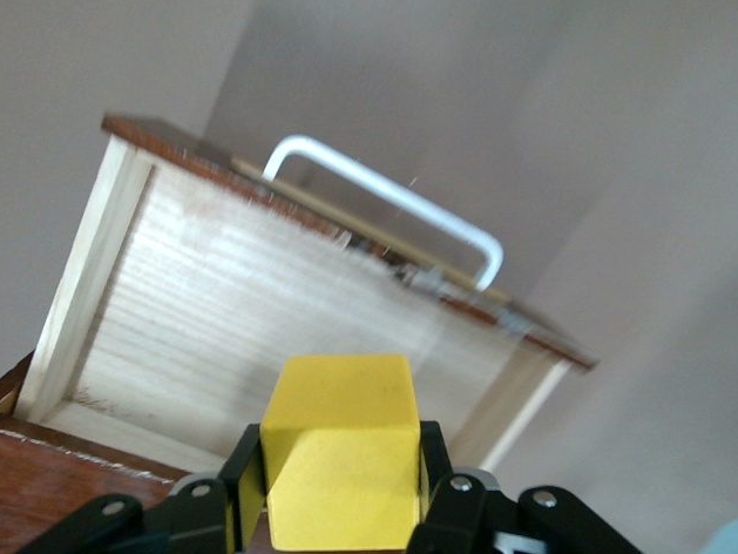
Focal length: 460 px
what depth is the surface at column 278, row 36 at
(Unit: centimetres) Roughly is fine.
37 centimetres from the camera.
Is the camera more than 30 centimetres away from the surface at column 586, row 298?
yes
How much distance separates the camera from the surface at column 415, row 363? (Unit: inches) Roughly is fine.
Somewhere near 14 inches.
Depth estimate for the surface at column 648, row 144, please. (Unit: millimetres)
416 millimetres, roughly.
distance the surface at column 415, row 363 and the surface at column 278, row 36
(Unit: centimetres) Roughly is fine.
That's roughly 29 centimetres.
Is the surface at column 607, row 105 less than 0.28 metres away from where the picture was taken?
no
